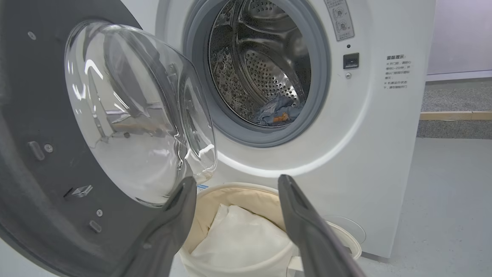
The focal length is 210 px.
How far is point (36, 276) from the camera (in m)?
0.774
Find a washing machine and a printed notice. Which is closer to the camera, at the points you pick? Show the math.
Washing machine: pixel (297, 71), depth ≈ 74.9 cm
Printed notice: pixel (399, 66), depth ≈ 28.5 cm
Compare the depths: 28.5 < 74.9
Answer: printed notice
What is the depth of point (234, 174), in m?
0.621
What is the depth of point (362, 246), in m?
0.509
